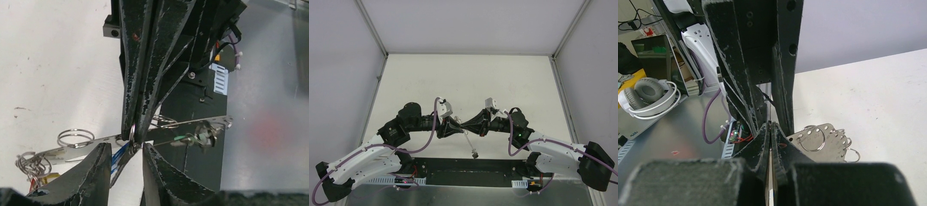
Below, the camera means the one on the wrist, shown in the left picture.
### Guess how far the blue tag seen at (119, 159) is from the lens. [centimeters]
About 14.6cm.

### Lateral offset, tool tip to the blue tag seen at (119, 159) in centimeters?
Approximately 0.4cm to the left.

